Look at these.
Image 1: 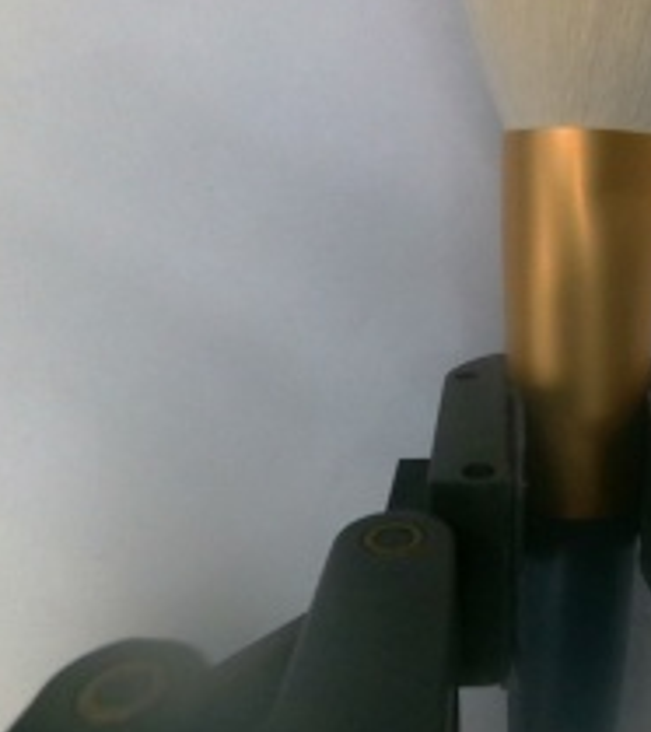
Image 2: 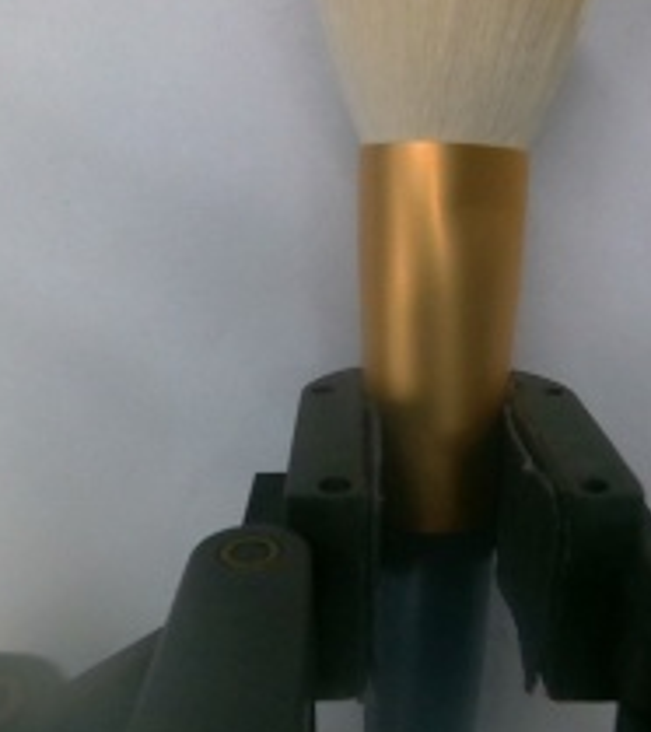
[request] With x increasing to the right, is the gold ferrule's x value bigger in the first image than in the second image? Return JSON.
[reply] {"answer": "yes"}
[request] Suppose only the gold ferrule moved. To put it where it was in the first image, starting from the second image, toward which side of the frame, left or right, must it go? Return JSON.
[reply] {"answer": "right"}
